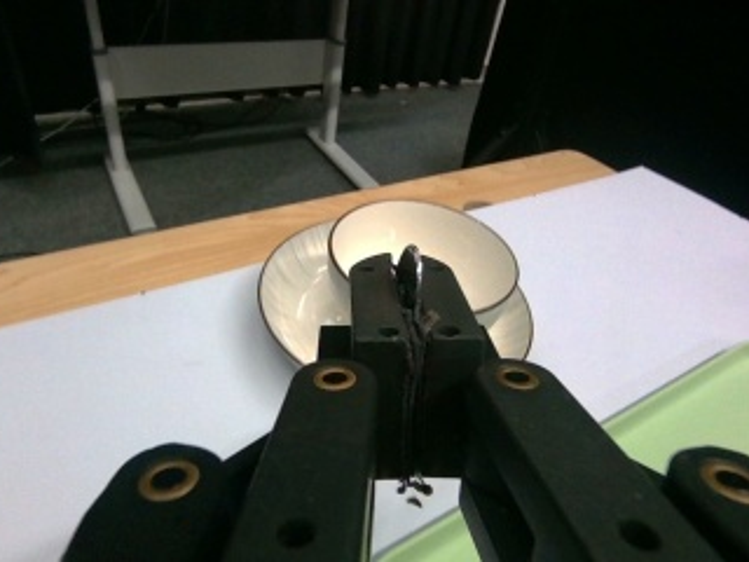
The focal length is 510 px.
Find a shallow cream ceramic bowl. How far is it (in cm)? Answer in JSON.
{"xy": [385, 225], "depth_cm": 34.1}
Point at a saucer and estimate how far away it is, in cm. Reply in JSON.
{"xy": [303, 300], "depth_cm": 35.1}
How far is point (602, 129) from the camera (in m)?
1.180
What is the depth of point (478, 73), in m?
2.626
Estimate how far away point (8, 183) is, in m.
1.545
